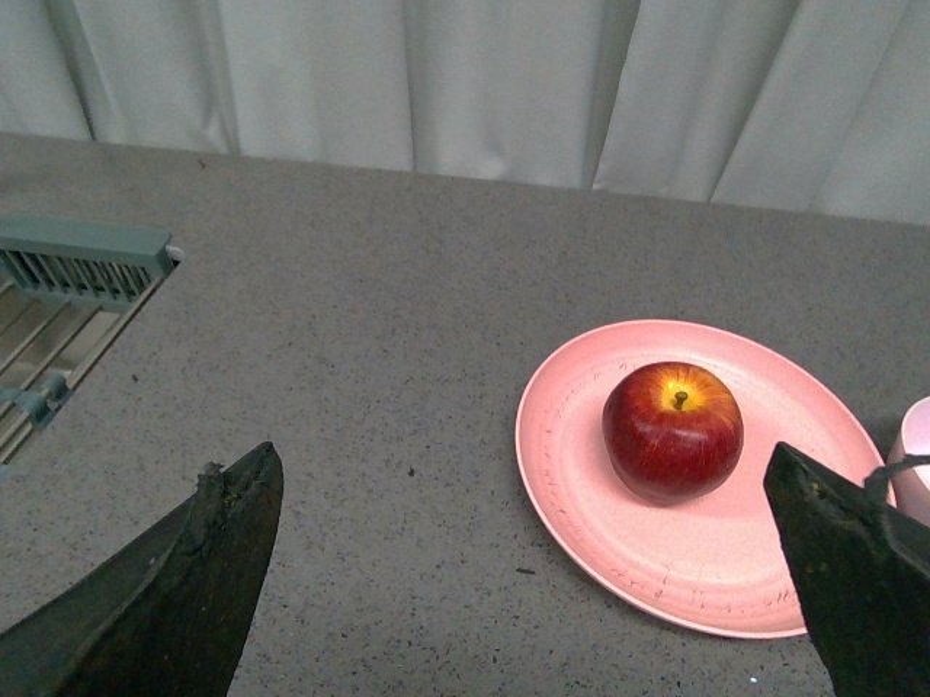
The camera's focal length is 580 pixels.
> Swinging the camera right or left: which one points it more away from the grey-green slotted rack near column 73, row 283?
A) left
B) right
B
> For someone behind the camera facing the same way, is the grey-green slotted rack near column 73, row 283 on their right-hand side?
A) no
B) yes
A
